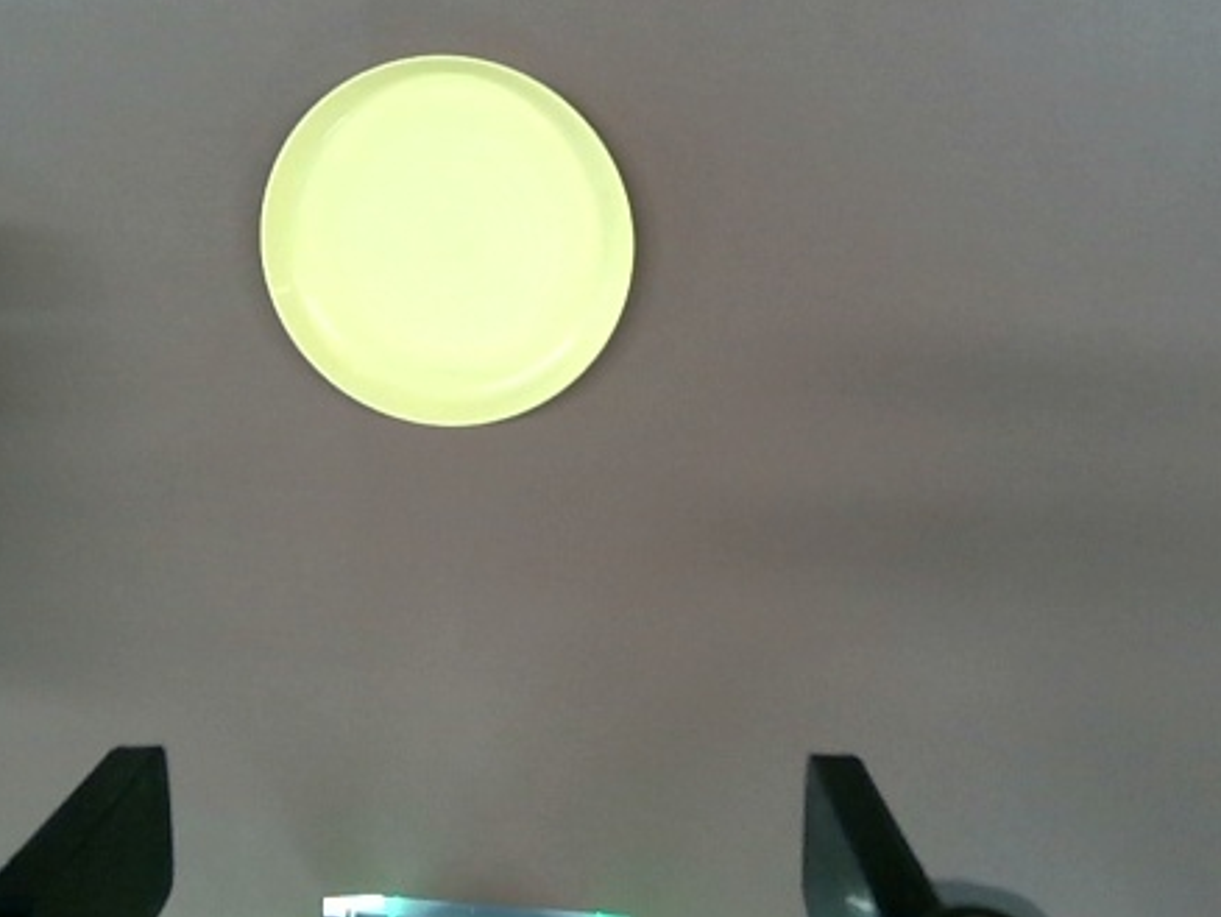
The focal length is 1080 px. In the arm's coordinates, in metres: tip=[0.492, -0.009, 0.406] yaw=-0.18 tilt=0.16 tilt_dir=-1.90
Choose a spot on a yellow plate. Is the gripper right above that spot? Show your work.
Yellow plate: at (447, 210)
Where the gripper would land: (558, 291)
Offset right in the picture ~ -0.055 m
Offset up in the picture ~ 0.042 m
Picture right, in the arm's axes = (cos(yaw), sin(yaw)) = (cos(-0.18), sin(-0.18)) = (0.984, -0.179)
Picture up, in the arm's axes = (-sin(yaw), cos(yaw)) = (0.179, 0.984)
Move = offset right * picture right + offset up * picture up = -0.055 * (0.984, -0.179) + 0.042 * (0.179, 0.984) = (-0.047, 0.051) m
Target = tip + move = (0.492, -0.009) + (-0.047, 0.051) = (0.445, 0.042) m
Length of the move = sqrt((-0.047)**2 + 0.051**2) = 0.069 m
Lined up (within 0.02 m)? 0.069 >= 0.02, so no
